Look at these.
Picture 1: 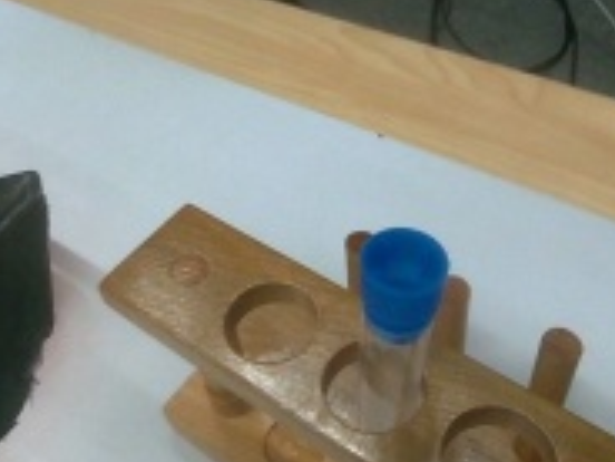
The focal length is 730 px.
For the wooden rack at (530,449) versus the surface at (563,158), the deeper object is the surface at (563,158).
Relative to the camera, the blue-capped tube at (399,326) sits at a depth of 13.9 centimetres.
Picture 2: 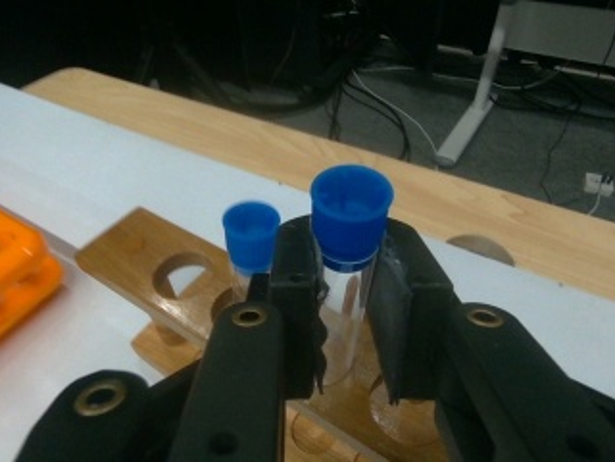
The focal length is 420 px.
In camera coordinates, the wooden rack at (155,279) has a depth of 15.5 centimetres.
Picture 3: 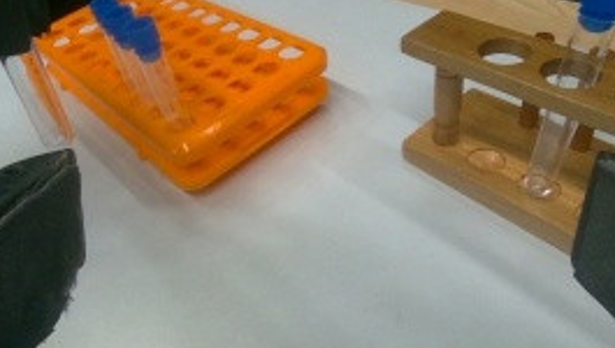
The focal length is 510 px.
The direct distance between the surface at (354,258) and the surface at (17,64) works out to 17.9 centimetres.
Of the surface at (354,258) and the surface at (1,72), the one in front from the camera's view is the surface at (354,258).
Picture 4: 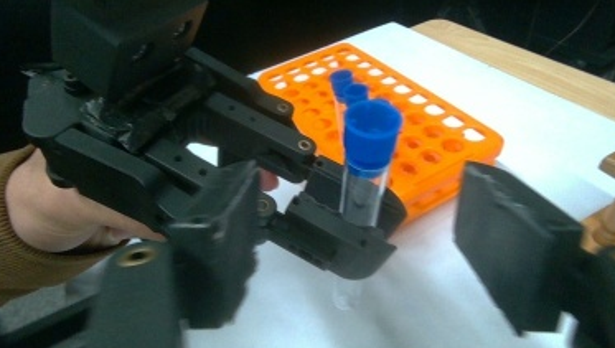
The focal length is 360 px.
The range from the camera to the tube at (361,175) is 10.7 centimetres.
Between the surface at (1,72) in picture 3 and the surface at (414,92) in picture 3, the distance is 39.3 centimetres.
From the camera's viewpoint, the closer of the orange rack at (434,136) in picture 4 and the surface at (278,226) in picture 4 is the surface at (278,226) in picture 4.
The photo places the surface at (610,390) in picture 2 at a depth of 20.8 centimetres.
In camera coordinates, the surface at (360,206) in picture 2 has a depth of 7.2 centimetres.
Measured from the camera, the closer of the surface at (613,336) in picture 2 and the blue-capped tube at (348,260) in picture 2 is the blue-capped tube at (348,260) in picture 2.
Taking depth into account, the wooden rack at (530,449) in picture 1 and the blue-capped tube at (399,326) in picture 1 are 4.3 centimetres apart.
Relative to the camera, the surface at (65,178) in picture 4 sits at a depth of 12.8 centimetres.
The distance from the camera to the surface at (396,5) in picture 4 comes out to 140.0 centimetres.
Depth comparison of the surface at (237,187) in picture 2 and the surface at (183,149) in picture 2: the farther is the surface at (183,149) in picture 2.
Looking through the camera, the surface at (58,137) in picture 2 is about 38.6 centimetres away.
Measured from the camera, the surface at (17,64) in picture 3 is 17.7 centimetres away.
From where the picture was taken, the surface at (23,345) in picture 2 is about 23.3 centimetres away.
